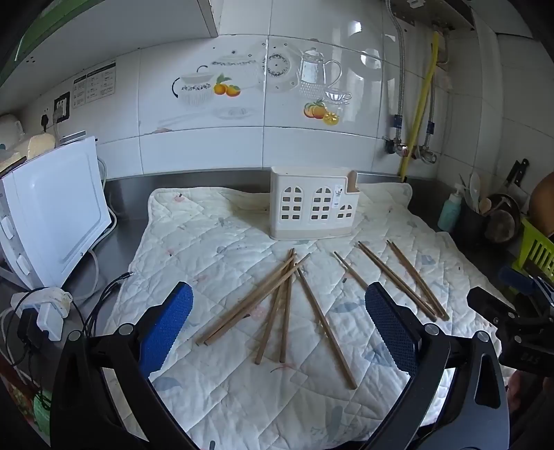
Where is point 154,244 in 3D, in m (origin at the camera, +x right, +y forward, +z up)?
(-0.267, 0.401, -0.045)

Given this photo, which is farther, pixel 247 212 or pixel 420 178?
pixel 420 178

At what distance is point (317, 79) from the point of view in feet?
1.468

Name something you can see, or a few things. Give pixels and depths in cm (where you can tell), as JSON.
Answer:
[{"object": "counter", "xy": [124, 194], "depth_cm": 48.2}, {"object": "glossy wall tiles", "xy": [359, 31]}]

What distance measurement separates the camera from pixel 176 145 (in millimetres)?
471

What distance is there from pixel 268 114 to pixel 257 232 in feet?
0.947

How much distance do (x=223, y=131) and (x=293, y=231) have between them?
29.8 cm

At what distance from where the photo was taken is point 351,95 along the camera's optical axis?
0.479 m

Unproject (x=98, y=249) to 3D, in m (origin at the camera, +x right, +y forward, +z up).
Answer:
(-0.434, 0.374, -0.062)

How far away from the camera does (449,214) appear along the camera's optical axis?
0.517 m

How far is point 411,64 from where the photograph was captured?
434 mm

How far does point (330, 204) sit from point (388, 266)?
174mm

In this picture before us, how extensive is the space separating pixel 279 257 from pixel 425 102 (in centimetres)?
60.2

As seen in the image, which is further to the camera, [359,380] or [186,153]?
[186,153]

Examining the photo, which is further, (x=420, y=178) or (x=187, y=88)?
(x=420, y=178)

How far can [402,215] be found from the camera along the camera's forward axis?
0.600m

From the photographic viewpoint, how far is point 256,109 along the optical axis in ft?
1.535

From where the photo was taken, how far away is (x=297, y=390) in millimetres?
183
